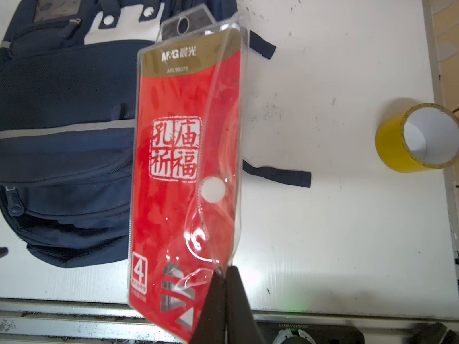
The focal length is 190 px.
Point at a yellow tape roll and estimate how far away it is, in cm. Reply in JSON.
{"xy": [419, 140], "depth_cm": 33.1}
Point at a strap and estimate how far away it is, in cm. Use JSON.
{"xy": [299, 178], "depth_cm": 32.5}
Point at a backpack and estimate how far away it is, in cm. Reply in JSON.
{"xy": [58, 113], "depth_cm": 25.0}
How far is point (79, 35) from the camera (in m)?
0.308
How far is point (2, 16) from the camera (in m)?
0.398
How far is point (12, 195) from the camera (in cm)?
27.0
